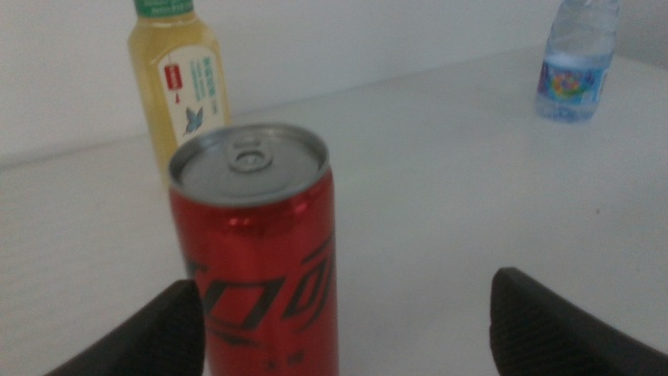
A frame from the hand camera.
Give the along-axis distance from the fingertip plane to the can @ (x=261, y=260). 0.034 metres
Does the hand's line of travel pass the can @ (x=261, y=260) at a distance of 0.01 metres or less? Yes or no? no
